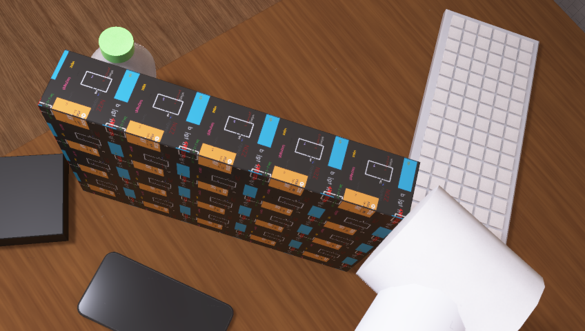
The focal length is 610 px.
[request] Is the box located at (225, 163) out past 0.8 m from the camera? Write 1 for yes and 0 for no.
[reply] 0
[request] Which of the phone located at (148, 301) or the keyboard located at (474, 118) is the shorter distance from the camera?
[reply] The phone, it seems.
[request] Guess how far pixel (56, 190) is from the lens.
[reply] Roughly 0.624 m.
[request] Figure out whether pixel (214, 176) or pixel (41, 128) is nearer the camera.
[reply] The nearer one is pixel (214, 176).
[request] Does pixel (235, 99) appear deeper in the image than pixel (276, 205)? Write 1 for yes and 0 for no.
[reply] 1
